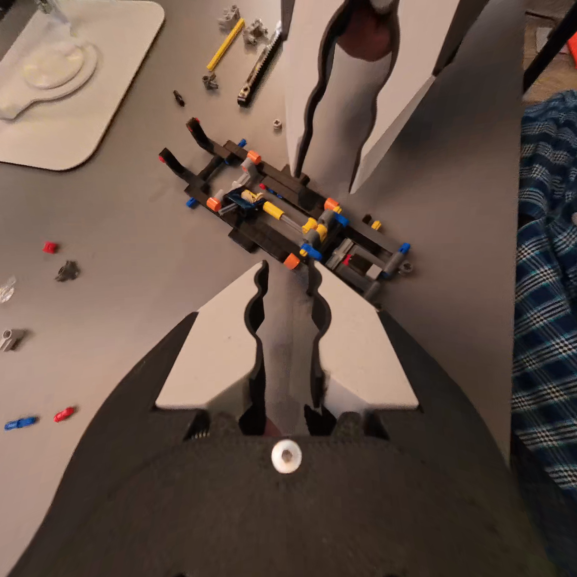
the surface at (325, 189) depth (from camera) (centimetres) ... 19
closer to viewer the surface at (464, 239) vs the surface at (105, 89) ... surface at (464, 239)
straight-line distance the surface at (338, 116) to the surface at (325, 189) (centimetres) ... 7
